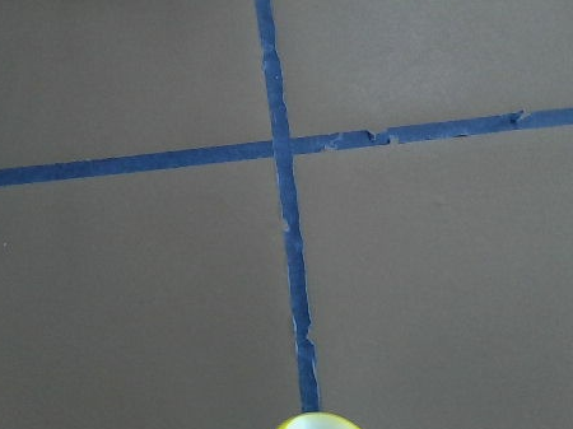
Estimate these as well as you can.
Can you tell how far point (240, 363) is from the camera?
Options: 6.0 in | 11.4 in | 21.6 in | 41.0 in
11.4 in
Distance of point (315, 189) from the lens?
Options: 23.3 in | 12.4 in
12.4 in
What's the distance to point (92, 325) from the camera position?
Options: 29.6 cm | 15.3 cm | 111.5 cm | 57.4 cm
29.6 cm
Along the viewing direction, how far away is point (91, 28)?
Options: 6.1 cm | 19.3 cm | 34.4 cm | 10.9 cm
34.4 cm
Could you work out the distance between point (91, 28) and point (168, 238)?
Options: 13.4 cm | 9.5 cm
13.4 cm
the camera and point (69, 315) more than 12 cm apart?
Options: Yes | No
Yes
